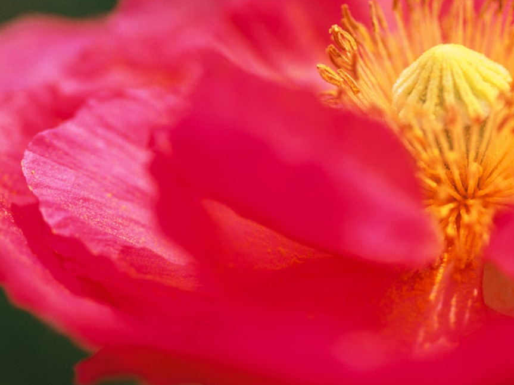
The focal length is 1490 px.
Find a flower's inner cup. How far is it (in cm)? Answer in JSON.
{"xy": [471, 102], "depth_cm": 14.2}
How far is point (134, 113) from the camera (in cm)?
14.4
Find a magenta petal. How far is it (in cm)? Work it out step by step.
Location: (301, 169)
Edges: (189, 114), (441, 240)
Size in pixels = sqrt((441 - 189)**2 + (240 - 114)**2) = 282 px
Physical size ~ 2.1 cm
Depth = focal length * physical size / size in pixels = 1490 * 2.1 / 282 = 11.1 cm
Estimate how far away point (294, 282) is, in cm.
13.0
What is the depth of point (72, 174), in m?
0.132
